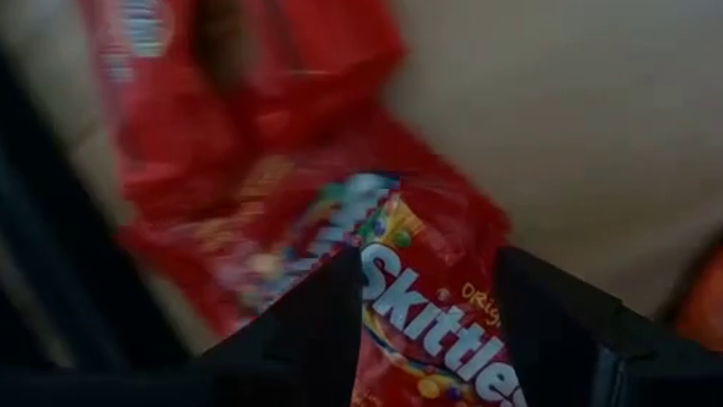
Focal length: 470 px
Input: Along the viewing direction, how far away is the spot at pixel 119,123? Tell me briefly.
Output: Somewhere near 4.2 inches.
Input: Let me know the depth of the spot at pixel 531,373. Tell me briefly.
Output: 3.3 inches.
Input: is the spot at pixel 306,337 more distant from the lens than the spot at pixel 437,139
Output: no
